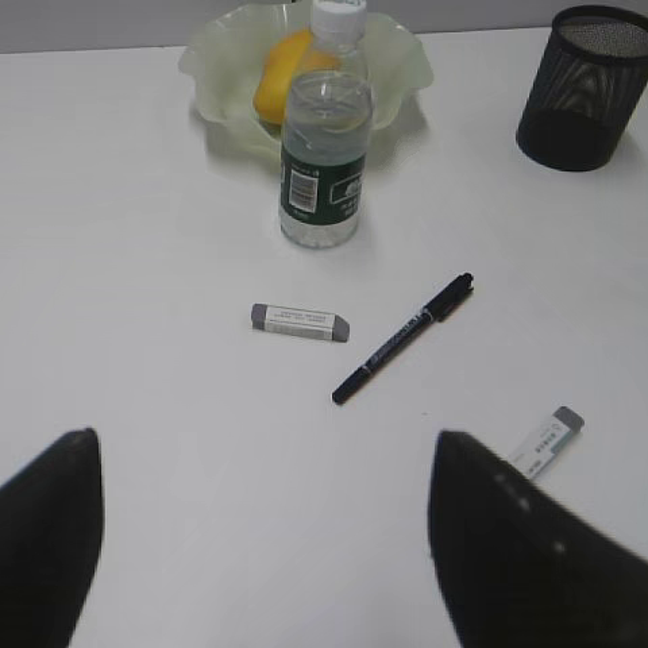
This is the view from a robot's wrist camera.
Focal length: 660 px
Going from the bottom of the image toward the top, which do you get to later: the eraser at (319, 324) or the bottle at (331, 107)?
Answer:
the bottle
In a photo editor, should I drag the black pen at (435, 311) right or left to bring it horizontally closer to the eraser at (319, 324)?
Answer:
left
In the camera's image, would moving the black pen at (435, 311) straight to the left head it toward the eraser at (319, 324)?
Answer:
yes
